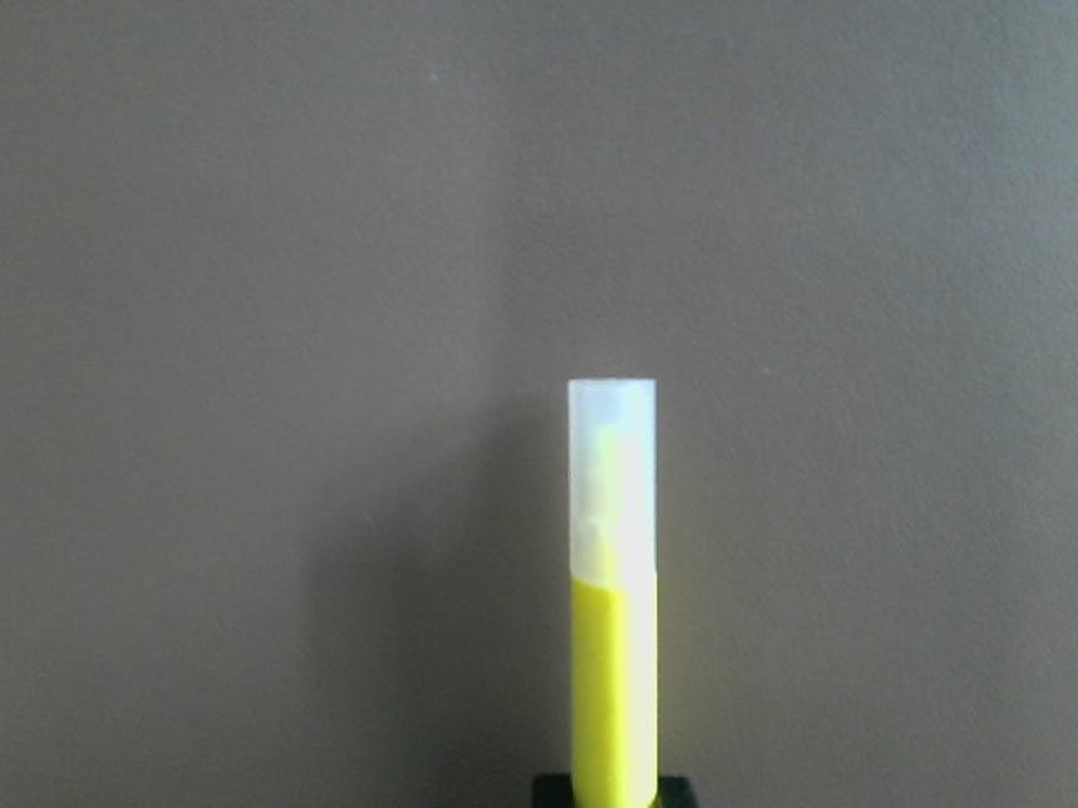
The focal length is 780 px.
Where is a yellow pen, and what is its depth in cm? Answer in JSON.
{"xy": [612, 411], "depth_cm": 12.0}
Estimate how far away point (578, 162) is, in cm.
14.8
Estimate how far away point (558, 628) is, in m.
0.151
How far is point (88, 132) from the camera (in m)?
0.148
